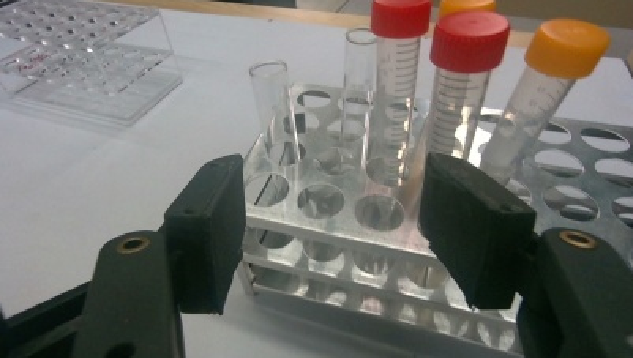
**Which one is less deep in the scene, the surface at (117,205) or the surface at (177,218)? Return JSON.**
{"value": "surface at (177,218)"}

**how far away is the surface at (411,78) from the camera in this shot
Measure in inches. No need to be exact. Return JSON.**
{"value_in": 5}

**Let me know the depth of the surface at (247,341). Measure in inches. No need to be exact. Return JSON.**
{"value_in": 7}

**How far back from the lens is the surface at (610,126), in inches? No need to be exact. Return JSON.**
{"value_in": 7}

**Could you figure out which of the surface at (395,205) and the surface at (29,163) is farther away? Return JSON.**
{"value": "surface at (29,163)"}

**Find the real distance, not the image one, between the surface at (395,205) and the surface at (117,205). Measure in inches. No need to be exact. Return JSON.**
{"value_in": 8}

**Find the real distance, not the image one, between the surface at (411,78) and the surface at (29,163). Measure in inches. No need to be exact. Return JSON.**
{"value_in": 12}

